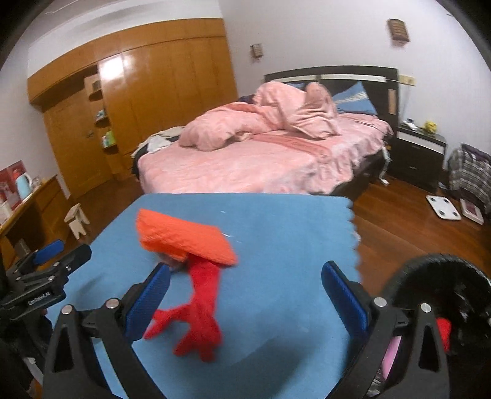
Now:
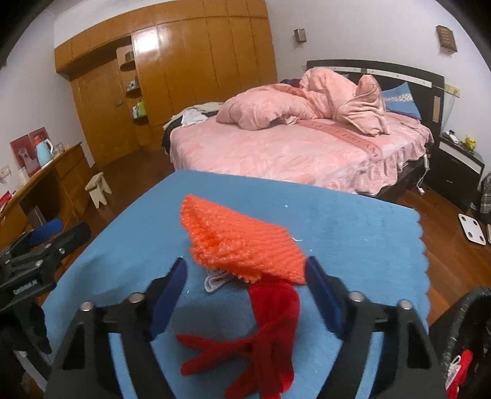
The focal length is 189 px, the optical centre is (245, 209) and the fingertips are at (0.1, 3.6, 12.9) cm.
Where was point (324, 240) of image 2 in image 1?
[252, 232]
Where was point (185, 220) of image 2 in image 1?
[138, 229]
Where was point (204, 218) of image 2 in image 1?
[151, 225]
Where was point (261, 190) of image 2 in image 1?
[202, 201]
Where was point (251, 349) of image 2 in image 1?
[189, 312]
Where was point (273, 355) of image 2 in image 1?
[200, 313]
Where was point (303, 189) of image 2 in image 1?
[238, 197]
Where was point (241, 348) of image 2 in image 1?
[181, 311]
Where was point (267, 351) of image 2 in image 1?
[196, 312]
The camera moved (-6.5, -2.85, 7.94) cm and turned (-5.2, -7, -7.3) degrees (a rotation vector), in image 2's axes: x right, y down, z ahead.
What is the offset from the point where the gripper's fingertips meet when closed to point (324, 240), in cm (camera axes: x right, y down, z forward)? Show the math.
Match in image 1: (252, 232)
Lens distortion: too large to triangulate
Estimated depth ~ 24.9 cm
Right of the camera ~ 11.1 cm
Down from the camera ~ 4.3 cm
Offset = (right, down, depth) - fingertips = (11.1, 4.3, 24.9) - (0.1, 3.6, 12.9) = (11.0, 0.7, 12.0) cm
If I closed now, would that point be between the fingertips? no
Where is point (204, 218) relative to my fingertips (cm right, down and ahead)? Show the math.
Match in image 1: (151, 225)
Lens distortion: too large to triangulate
Estimated depth ~ 15.0 cm
Right of the camera = (x - centre x) * depth / focal length = (204 - 245) * 15.0 / 189 = -3.3 cm
Down from the camera = (y - centre y) * depth / focal length = (218 - 209) * 15.0 / 189 = 0.7 cm
Offset = (right, down, depth) - fingertips = (-3.3, 0.7, 15.0) - (0.1, 3.6, 12.9) = (-3.4, -2.9, 2.1) cm
If I closed now, would that point be between the fingertips? no
